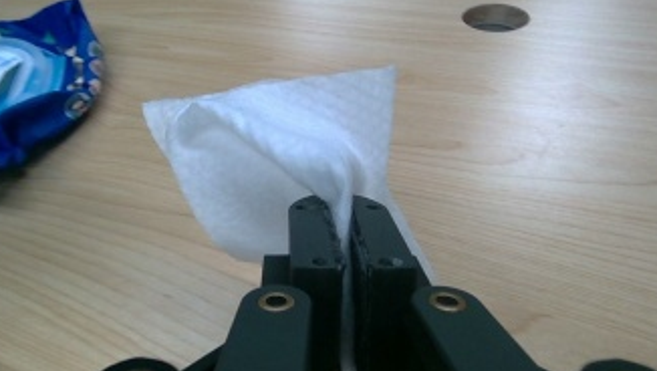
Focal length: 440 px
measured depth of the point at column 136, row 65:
35 centimetres
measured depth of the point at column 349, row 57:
33 centimetres
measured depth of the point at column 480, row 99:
28 centimetres
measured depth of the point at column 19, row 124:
25 centimetres
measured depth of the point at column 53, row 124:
27 centimetres
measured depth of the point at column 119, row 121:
29 centimetres
